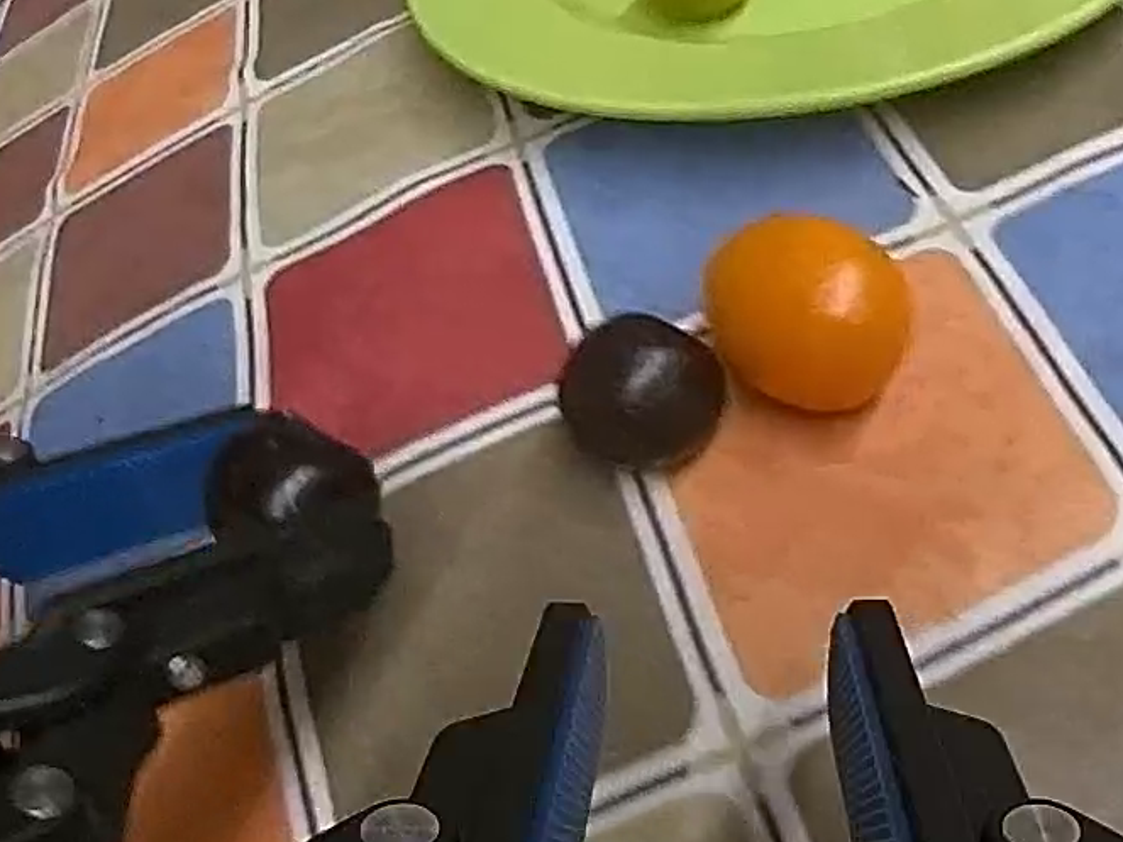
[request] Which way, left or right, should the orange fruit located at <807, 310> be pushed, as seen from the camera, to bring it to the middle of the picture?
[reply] left
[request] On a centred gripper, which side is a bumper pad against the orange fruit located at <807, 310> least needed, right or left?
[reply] left
